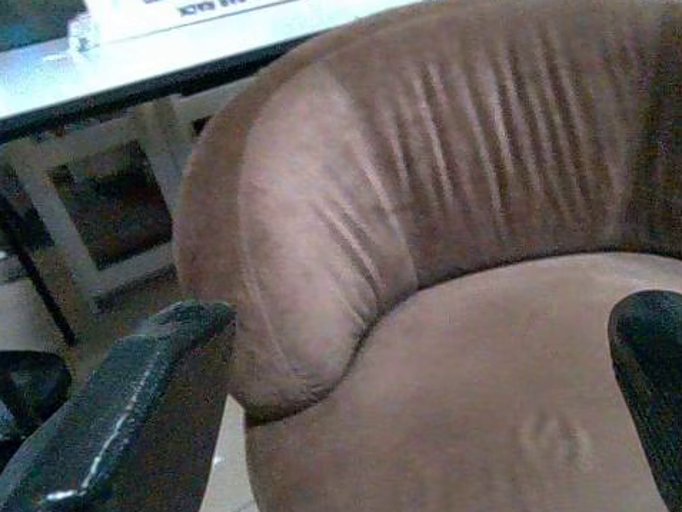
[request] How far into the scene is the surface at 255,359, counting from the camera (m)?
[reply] 0.633
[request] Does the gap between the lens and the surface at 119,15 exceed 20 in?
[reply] yep
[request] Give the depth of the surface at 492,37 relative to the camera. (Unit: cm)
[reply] 80.4
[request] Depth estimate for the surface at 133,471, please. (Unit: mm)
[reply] 64
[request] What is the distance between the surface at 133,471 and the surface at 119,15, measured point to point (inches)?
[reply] 48.2
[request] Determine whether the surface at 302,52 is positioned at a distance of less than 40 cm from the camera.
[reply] nope
